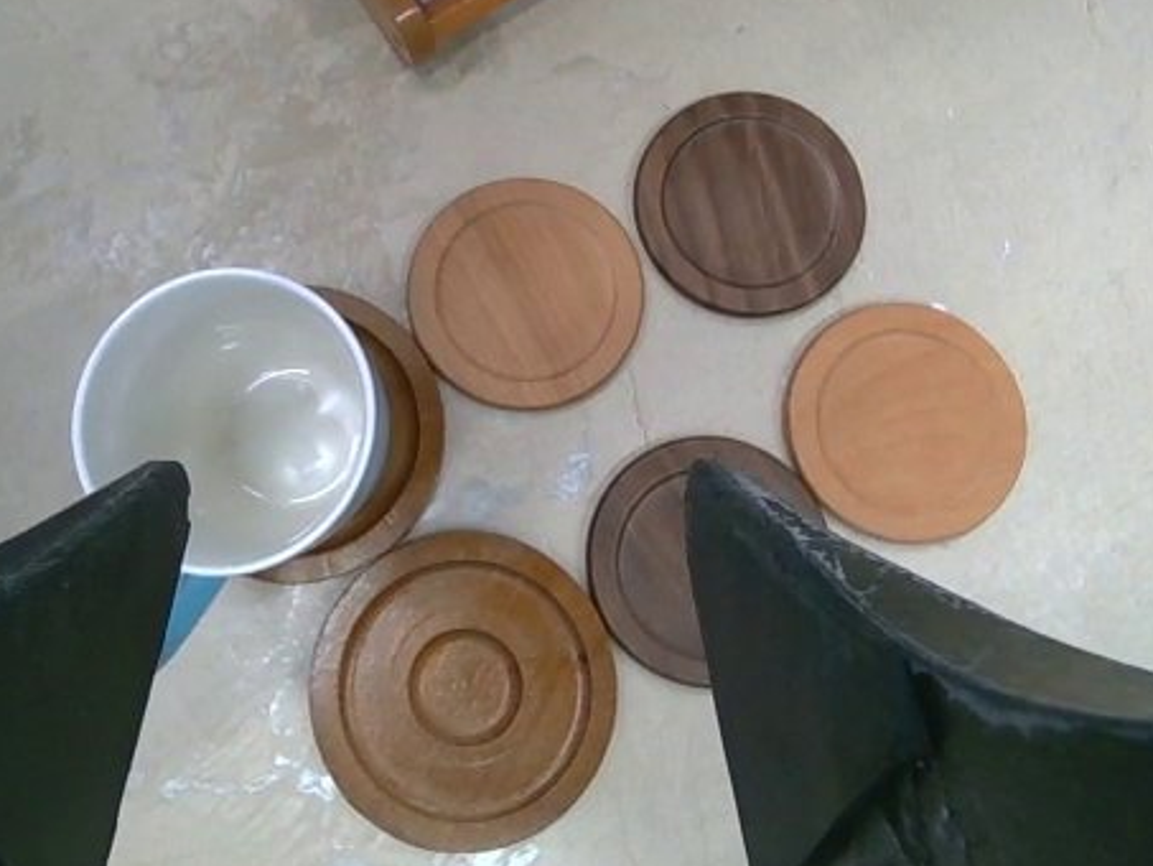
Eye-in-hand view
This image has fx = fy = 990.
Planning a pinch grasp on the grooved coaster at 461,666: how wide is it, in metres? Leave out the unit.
0.107
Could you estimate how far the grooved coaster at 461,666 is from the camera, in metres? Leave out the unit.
0.356
